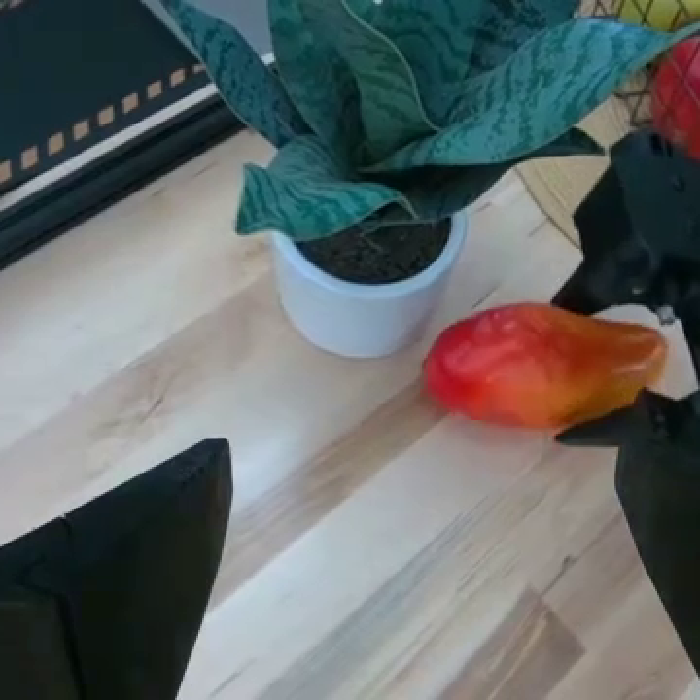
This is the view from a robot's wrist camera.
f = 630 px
What is the longest measurement of the thing seen at (541, 364)? Use a full sentence.
At full length, the thing seen at (541, 364) measures close to 11.3 centimeters.
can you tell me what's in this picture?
a wooden surface holds a leafy green plant in a white pot and a shiny red-orange object, with black gripper parts at the edges and a wire basket with round things in the top corner.
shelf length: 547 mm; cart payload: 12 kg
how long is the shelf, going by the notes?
the shelf is 547 mm long.
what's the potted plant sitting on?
the potted plant is sitting on a light wooden surface.
Set the gripper width for the thing seen at (541, 364): how wide is it? Tell me briefly.
Edge to edge, the thing seen at (541, 364) spans 6.2 centimeters.
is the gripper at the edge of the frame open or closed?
the gripper looks open, with its dark jaws spread wide apart.
